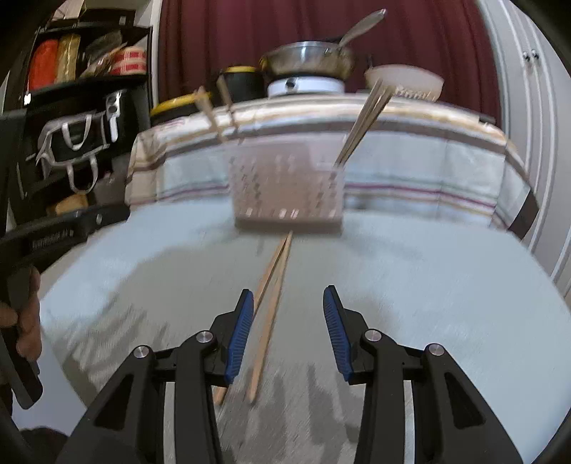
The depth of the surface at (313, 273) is 0.255 m.
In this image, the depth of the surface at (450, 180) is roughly 0.380 m.
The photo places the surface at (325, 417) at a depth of 0.112 m.
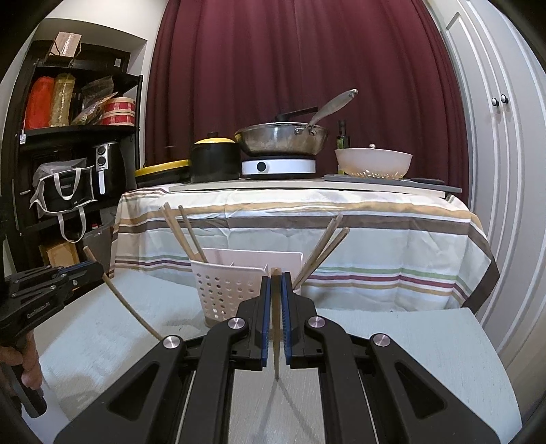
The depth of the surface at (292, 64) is 0.811 m.
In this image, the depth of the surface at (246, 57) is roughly 0.858 m.
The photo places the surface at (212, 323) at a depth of 0.366 m.
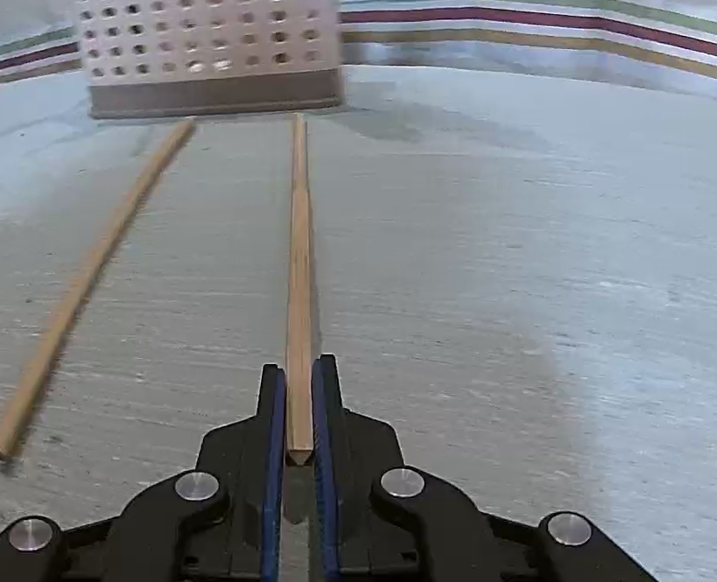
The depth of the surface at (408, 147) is 0.275 m.
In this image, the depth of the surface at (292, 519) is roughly 0.119 m.
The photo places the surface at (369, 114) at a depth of 0.315 m.
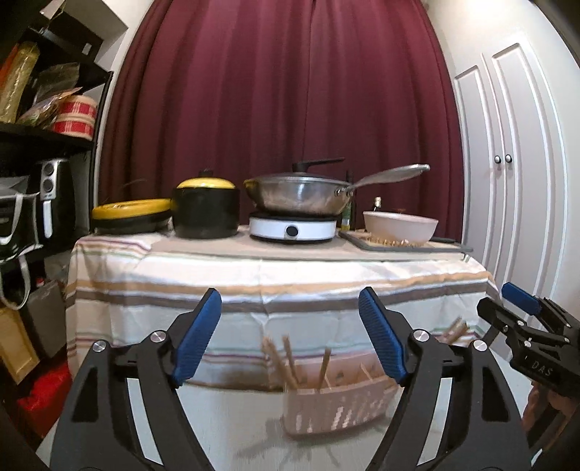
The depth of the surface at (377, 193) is 0.958 m.
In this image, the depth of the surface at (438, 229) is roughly 0.842 m.
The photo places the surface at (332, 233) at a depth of 0.615 m.
